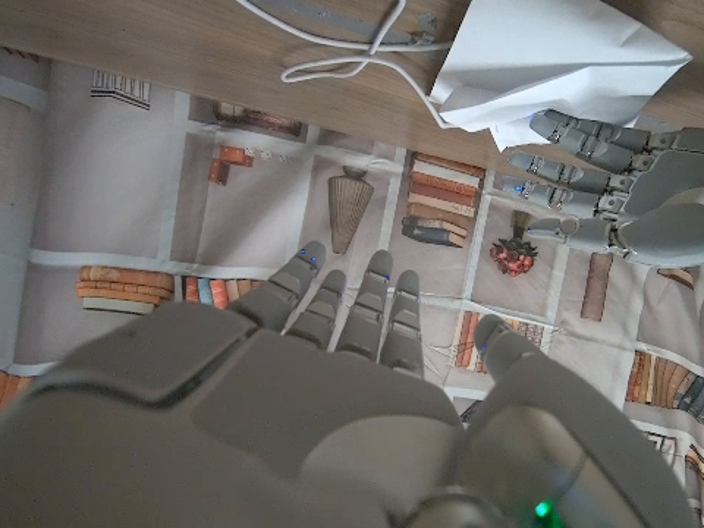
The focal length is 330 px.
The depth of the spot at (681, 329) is 61.8 centimetres.
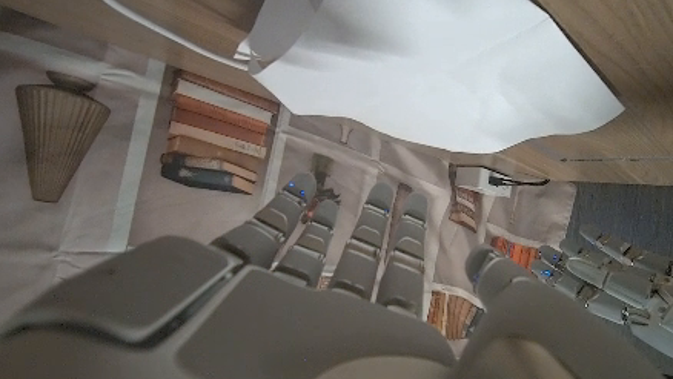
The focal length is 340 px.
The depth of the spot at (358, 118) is 36.0 centimetres.
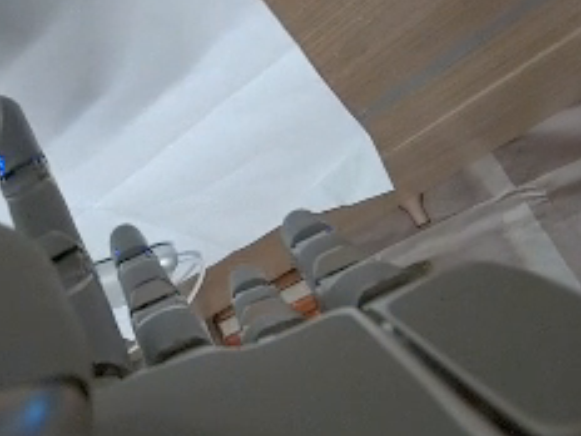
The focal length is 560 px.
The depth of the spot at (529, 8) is 41.7 centimetres.
